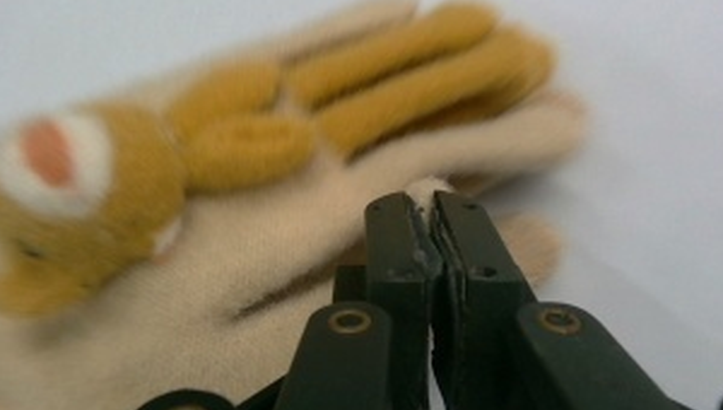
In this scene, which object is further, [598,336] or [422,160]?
[422,160]

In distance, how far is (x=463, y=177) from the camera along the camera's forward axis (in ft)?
0.44

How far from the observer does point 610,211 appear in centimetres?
14.0

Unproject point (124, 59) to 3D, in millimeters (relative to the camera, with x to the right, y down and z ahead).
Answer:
(-88, -54, 197)

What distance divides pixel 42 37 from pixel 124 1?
3.5 centimetres

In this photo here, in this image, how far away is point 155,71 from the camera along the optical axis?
0.630 feet

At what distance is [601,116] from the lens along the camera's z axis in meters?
0.15

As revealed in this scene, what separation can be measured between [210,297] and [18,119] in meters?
0.14

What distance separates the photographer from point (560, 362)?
0.202 ft

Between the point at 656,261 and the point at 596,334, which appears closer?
the point at 596,334

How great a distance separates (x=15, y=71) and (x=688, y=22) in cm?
24.2

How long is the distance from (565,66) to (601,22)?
0.076ft

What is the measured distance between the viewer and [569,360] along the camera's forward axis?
2.44 inches

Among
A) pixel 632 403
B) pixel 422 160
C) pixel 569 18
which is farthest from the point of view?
pixel 569 18

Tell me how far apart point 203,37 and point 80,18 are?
58 mm

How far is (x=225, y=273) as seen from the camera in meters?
0.10

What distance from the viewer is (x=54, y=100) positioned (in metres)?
0.19

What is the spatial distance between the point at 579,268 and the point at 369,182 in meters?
0.06

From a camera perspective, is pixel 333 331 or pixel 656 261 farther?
pixel 656 261

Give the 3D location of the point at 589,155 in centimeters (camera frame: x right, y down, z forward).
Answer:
(6.5, -1.4, 14.8)

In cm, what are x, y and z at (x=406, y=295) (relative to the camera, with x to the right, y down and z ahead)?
(0.7, 1.3, 7.7)

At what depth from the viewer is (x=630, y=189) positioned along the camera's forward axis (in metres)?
0.14

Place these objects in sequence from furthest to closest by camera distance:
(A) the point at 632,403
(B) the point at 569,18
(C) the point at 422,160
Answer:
(B) the point at 569,18 > (C) the point at 422,160 > (A) the point at 632,403
